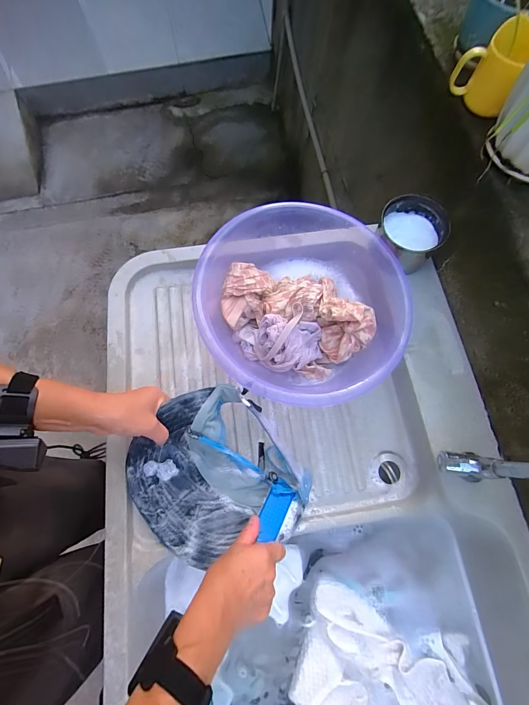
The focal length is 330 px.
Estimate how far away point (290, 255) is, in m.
0.46
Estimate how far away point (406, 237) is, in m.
0.51
